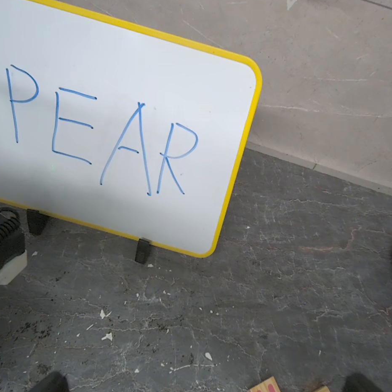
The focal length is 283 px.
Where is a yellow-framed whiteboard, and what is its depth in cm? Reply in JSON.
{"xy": [101, 124], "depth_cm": 29.0}
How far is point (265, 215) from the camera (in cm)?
43.6
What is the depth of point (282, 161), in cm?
50.9
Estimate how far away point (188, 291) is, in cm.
34.9
